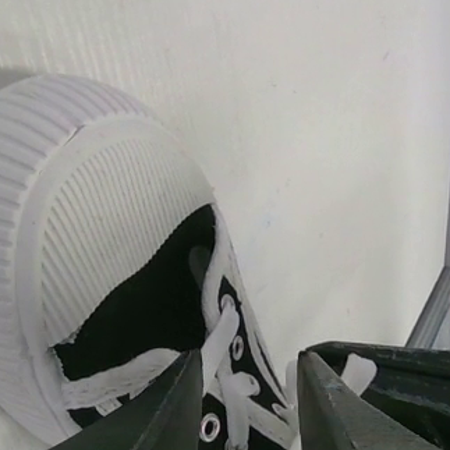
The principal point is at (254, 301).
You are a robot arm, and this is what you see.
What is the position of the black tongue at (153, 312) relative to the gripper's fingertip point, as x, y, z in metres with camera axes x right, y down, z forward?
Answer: (-0.027, -0.014, 0.005)
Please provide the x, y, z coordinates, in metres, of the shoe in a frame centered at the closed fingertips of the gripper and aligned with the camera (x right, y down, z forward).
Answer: (-0.040, -0.025, -0.019)
